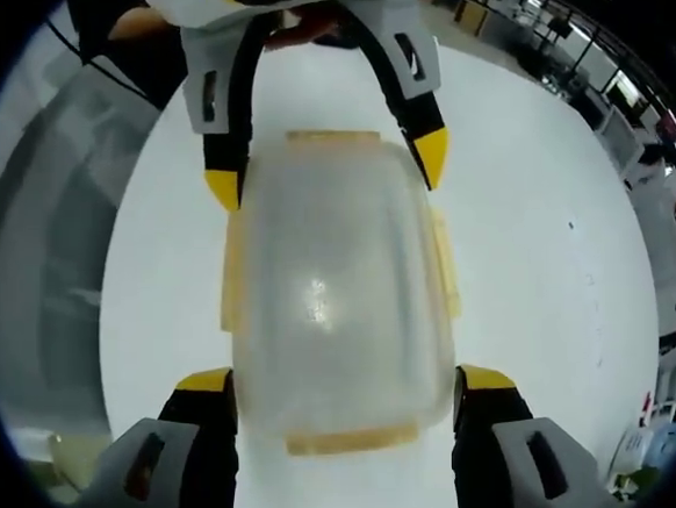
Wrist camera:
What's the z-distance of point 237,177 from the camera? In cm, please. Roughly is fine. 13
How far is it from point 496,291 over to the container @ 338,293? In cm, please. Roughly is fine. 16
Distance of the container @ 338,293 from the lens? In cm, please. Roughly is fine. 14
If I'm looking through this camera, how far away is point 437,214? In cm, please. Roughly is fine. 22
